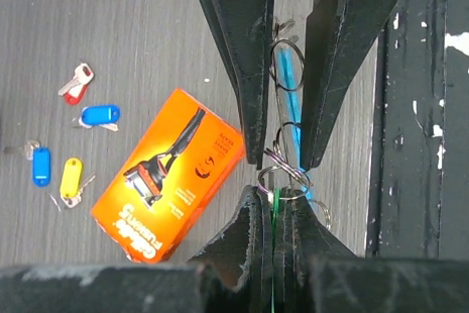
If this image loads line by line from the bottom up, which of the orange packet seen at [189, 151] or the key seen at [84, 74] appears on screen first? Answer: The orange packet
A point one quarter of the way from the orange packet seen at [189, 151] toward the key seen at [84, 74] lies on which side of the orange packet seen at [189, 151], left or right? Answer: Left
Knock the key seen at [84, 74] into the orange packet seen at [189, 151]: which way does the orange packet seen at [189, 151] go on camera, left or right? Answer: Right
If a printer prints this photo starting from its bottom edge, which of the orange packet seen at [189, 151] or the key seen at [84, 74] gets printed first? Answer: The orange packet
